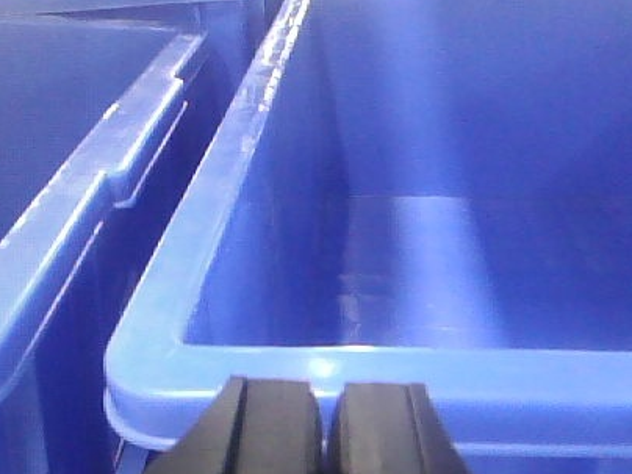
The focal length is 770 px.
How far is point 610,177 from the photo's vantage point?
61.5 cm

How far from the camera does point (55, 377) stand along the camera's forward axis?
0.767 ft

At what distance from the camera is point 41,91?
492 mm

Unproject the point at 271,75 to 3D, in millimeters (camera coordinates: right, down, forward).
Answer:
(-21, -77, 373)

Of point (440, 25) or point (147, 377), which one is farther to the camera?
point (440, 25)

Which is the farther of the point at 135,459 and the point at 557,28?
the point at 557,28

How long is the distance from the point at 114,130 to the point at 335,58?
0.293 meters

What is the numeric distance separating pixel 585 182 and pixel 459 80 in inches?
5.22

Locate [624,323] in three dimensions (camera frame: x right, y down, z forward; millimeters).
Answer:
(188, 53, 475)

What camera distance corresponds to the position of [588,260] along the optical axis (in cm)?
54.2

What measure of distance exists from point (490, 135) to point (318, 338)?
240mm

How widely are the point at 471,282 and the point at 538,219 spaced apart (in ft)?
0.360

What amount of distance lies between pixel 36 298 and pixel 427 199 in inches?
17.71

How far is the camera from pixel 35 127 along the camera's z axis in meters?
0.501

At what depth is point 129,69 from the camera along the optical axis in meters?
0.485

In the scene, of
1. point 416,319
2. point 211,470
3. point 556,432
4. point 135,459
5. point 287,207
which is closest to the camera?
point 211,470

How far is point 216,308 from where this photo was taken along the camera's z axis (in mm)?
225

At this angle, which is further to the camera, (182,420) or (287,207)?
(287,207)

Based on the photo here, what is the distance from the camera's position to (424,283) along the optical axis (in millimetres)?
518

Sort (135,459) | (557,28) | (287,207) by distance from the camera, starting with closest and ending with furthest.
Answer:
(135,459) < (287,207) < (557,28)

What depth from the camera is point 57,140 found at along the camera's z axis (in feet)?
1.653

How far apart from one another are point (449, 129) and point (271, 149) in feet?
1.001

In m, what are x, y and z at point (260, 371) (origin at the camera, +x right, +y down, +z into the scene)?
(-0.012, 0.030, 0.174)
